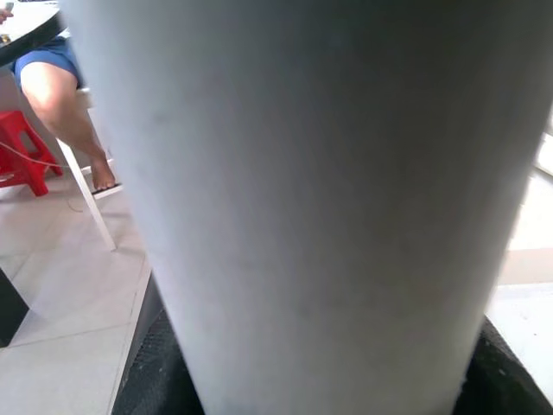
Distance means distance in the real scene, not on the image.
Prompt: Quick check: how far is pixel x=495, y=338 from pixel x=228, y=348?
Response: About 5.0 cm, straight-line.

Prompt: Quick check: how far is pixel x=136, y=79 from pixel x=232, y=229?
Response: About 2.4 cm, straight-line.

Prompt: Quick check: how far is pixel x=308, y=164 from pixel x=393, y=234?
Response: About 1.5 cm, straight-line.

Prompt: Guess how far pixel x=228, y=348 is from the lens.
Response: Around 6.0 cm.

Prompt: Is pixel x=136, y=79 more than 6 cm from where the picture was taken?
Response: no

Prompt: Tell me if pixel x=393, y=234 is beyond 2.7 cm from the camera.
Response: yes

Prompt: Estimate the distance from the camera to pixel x=308, y=164.
Response: It's 4.5 cm away.

Prompt: Estimate depth: pixel x=232, y=229.
Response: About 5.1 cm from the camera.

